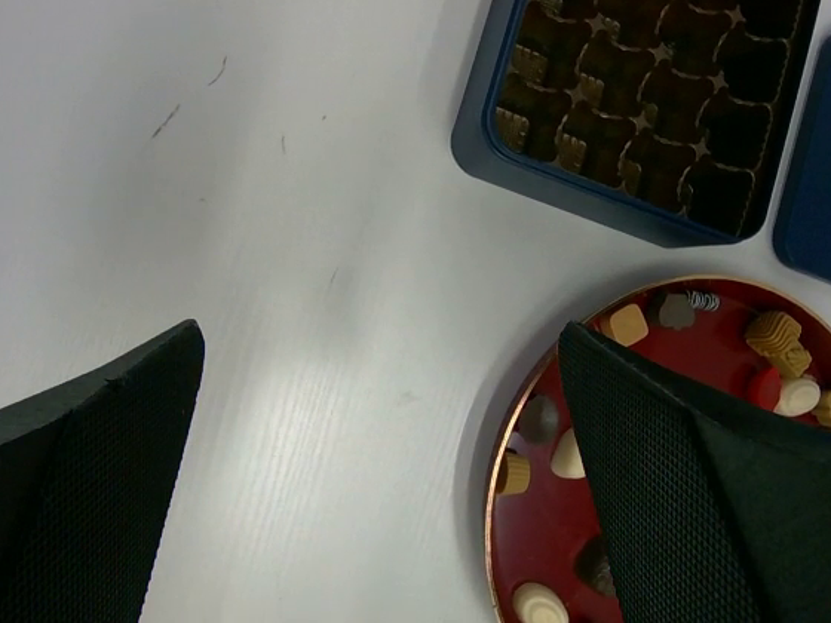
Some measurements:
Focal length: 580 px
### Which word, left or right, makes 'the lid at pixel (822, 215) is not to the ___ of the gripper' true from the camera's view?
(A) left (B) right
A

### Scanning the gripper left-to-right across the camera view, does it line up with the lid after or before crossing where it is now?
(A) after (B) before
A

